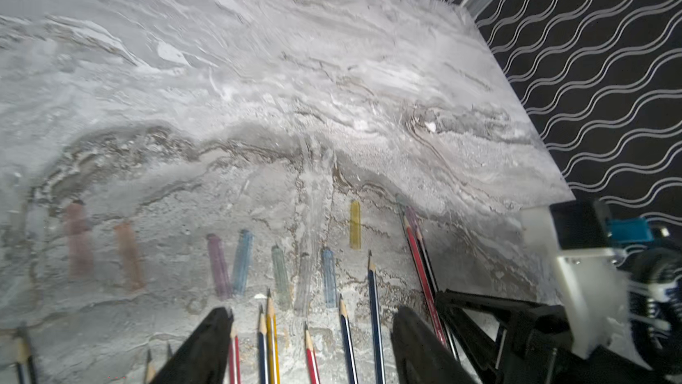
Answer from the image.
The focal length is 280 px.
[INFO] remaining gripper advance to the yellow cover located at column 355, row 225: 17.0 cm
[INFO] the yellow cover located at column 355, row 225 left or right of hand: Right
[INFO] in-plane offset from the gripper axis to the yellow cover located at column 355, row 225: 4.4 cm to the right, then 9.0 cm down
